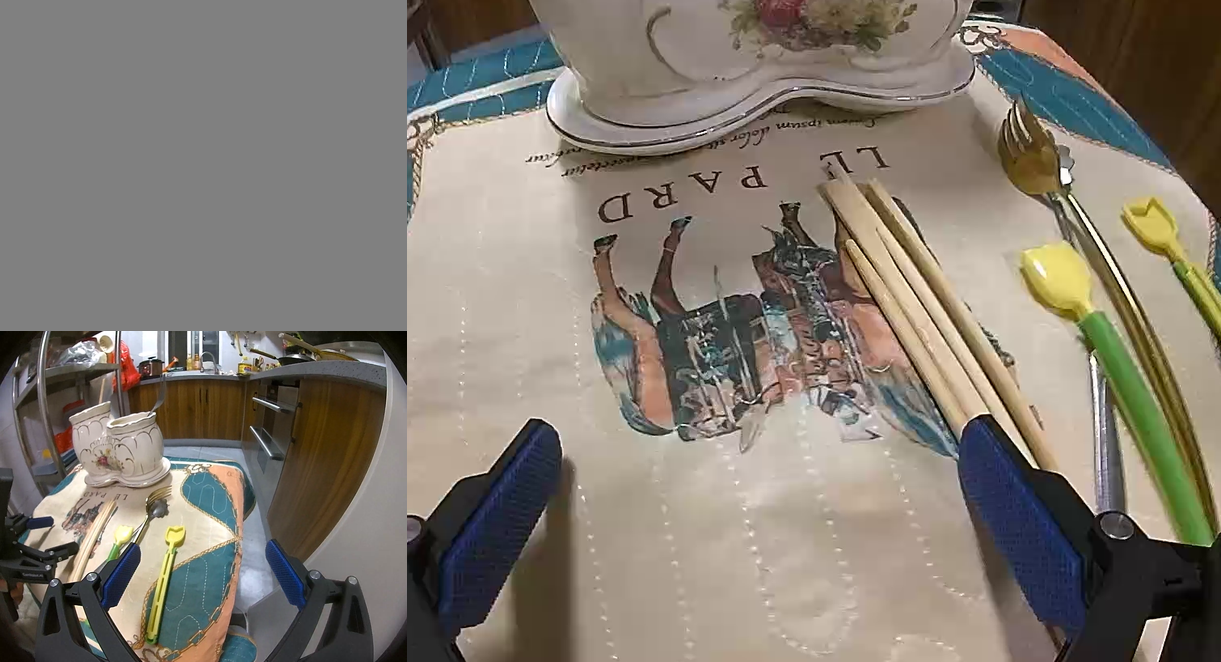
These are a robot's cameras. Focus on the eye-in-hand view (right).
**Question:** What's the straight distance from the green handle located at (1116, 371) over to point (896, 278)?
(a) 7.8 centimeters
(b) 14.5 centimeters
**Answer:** a

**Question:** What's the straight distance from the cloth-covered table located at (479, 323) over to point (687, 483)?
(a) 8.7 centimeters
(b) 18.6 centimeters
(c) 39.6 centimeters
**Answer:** a

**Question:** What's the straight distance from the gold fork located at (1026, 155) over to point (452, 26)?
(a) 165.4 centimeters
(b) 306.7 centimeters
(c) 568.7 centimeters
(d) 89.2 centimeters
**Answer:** a

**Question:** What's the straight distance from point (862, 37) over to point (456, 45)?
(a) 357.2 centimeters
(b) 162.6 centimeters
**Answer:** b

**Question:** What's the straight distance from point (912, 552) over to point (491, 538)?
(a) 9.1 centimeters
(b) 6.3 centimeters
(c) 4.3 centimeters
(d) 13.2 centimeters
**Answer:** a

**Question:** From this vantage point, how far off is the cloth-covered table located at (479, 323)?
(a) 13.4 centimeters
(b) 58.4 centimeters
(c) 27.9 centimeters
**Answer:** a

